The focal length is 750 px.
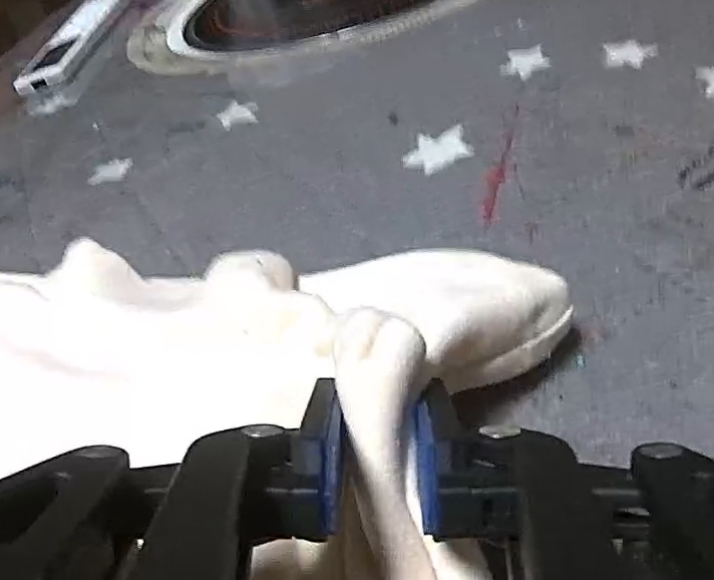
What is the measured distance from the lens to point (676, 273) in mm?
200

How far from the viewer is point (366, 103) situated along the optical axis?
0.325 m

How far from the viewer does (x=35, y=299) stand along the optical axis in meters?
0.233

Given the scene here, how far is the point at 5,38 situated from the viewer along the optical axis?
11.176ft

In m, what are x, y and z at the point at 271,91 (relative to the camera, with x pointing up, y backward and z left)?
(0.099, -0.363, 0.043)

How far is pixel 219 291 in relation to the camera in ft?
0.693

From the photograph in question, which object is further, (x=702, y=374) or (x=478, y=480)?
(x=702, y=374)

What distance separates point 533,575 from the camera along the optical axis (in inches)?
2.47

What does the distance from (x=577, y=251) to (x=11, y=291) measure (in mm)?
185

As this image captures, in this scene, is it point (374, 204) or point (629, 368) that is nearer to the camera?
point (629, 368)

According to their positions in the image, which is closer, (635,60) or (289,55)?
(635,60)

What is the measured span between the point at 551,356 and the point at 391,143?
133mm

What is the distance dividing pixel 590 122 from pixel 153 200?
7.22 inches

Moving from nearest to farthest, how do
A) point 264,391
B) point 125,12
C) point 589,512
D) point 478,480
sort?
point 589,512
point 478,480
point 264,391
point 125,12

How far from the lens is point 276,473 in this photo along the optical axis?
96 millimetres

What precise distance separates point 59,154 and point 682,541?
388 millimetres

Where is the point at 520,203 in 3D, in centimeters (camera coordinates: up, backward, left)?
(2.8, -24.2, -5.4)

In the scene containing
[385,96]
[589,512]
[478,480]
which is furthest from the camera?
[385,96]

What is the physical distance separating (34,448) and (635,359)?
0.156 metres

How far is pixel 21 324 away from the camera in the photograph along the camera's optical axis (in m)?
0.224

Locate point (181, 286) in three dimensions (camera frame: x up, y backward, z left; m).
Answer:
(0.001, -0.235, 0.056)

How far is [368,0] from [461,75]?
149mm

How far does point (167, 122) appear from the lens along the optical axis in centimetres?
36.9
